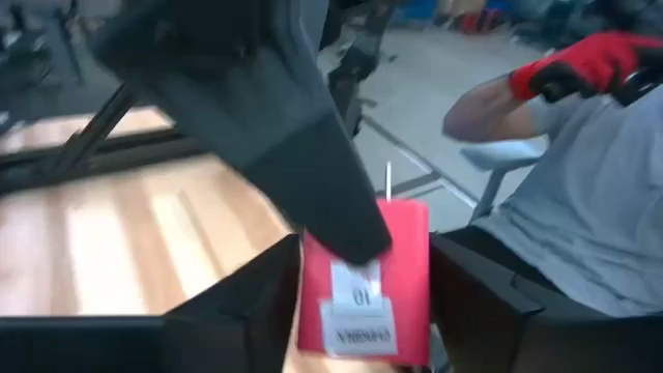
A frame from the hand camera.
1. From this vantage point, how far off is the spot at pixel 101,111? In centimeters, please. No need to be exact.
44 cm
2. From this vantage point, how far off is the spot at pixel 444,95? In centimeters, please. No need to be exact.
340 cm
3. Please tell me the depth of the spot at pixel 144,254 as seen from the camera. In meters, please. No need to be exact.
0.39 m
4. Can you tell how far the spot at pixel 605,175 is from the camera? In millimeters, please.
679 mm
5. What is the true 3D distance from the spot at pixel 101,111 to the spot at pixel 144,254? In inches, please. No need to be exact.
8 in
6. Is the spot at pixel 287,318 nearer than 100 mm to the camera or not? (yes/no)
Yes
